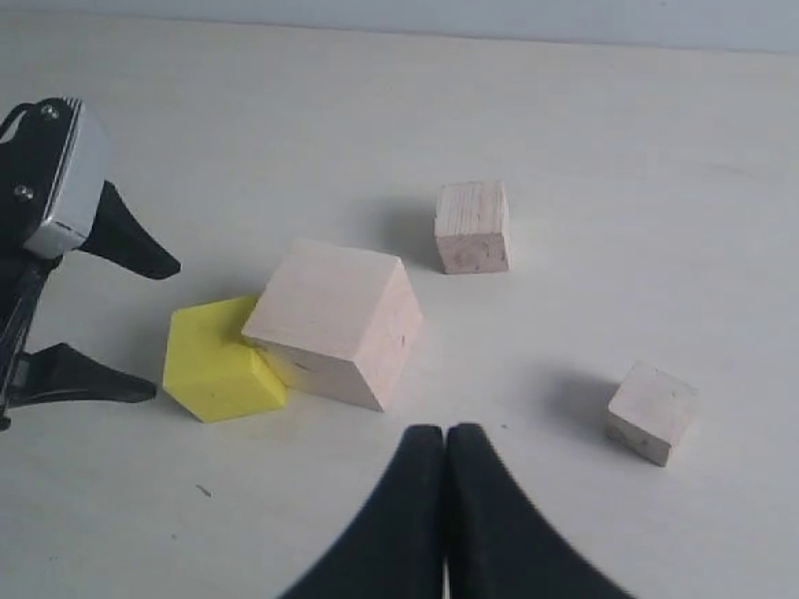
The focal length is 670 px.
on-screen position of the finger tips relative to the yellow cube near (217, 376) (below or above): below
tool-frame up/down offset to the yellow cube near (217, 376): 13.1 cm down
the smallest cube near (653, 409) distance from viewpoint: 38.8 cm
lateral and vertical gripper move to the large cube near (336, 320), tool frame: 6.0 cm left and 9.1 cm down
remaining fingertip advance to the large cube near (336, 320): 28.3 cm
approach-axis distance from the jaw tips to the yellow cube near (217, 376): 28.8 cm
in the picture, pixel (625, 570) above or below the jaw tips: below
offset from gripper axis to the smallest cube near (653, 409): 12.5 cm right and 12.7 cm down
